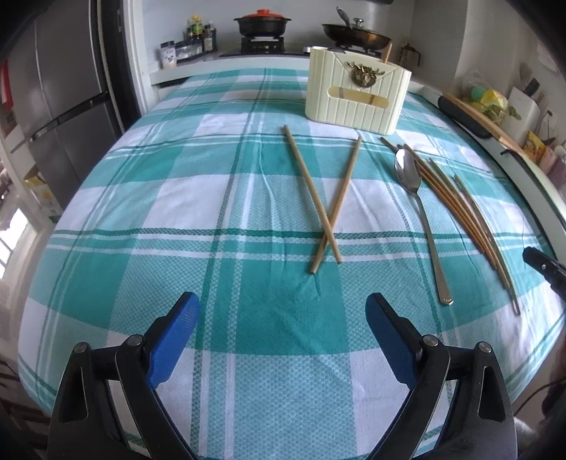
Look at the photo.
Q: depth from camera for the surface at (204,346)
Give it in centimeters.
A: 12.2 centimeters.
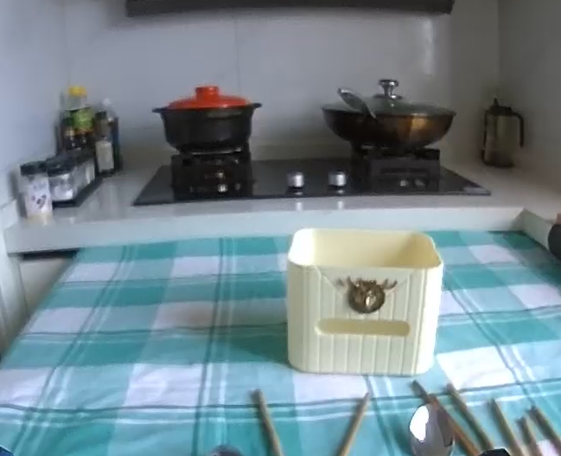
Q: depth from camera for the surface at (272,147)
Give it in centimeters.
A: 152.6 centimeters.
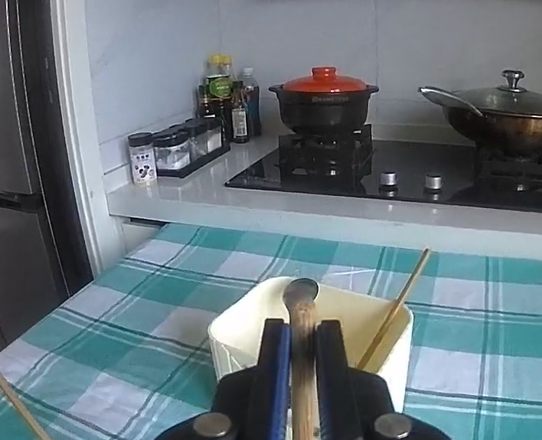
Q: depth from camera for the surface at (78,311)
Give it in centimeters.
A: 67.3 centimeters.
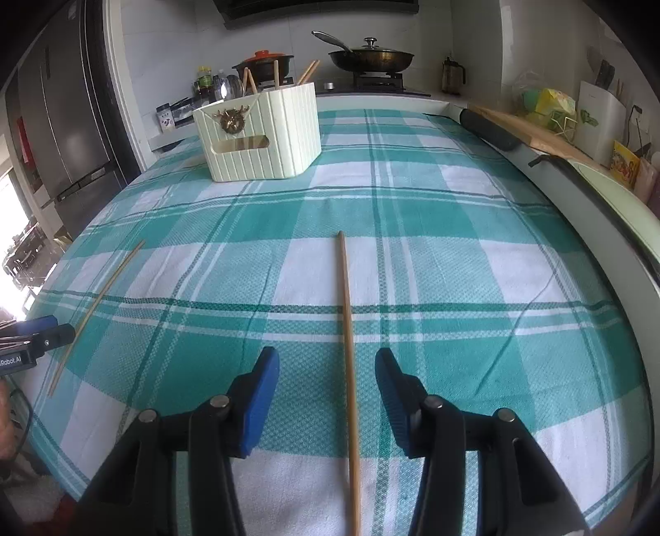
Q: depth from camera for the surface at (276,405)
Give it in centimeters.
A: 13.1 centimeters.
